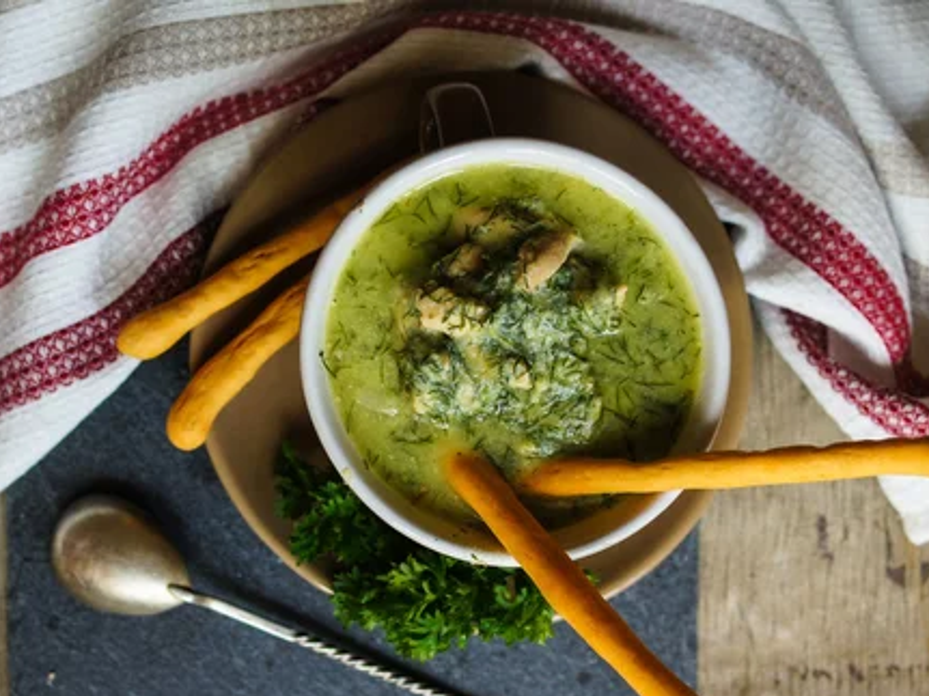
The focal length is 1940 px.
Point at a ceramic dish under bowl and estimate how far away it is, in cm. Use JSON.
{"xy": [363, 158], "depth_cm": 57.9}
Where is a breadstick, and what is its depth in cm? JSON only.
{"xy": [761, 468], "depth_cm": 51.0}
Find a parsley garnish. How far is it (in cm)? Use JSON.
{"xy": [401, 574], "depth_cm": 58.1}
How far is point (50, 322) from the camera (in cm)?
60.1
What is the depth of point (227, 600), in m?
0.653
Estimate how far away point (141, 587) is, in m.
0.640
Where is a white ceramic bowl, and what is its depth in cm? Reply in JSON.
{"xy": [587, 173], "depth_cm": 53.8}
